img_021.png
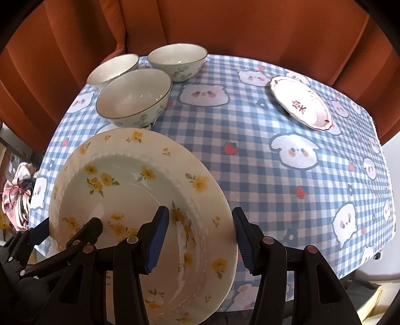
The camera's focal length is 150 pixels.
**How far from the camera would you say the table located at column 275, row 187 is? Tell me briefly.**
Somewhere near 0.218 m.

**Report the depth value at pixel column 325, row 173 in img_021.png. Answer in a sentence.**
The depth is 0.231 m.

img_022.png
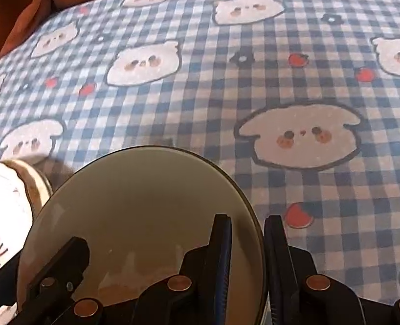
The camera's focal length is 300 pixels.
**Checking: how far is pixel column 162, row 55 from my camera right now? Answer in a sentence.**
The camera is 0.363 m from pixel column 162, row 55.

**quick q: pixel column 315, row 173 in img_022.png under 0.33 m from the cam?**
Yes

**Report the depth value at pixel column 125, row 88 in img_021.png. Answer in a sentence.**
It's 0.223 m away.

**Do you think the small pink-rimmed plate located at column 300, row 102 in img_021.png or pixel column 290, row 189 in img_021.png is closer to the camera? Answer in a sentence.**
The closer one is pixel column 290, row 189 in img_021.png.

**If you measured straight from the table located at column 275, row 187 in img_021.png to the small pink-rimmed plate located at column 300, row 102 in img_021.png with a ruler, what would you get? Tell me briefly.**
Around 0.248 m, point to point.

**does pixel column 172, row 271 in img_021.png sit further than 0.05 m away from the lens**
Yes

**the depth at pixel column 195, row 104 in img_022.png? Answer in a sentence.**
It's roughly 0.311 m from the lens.

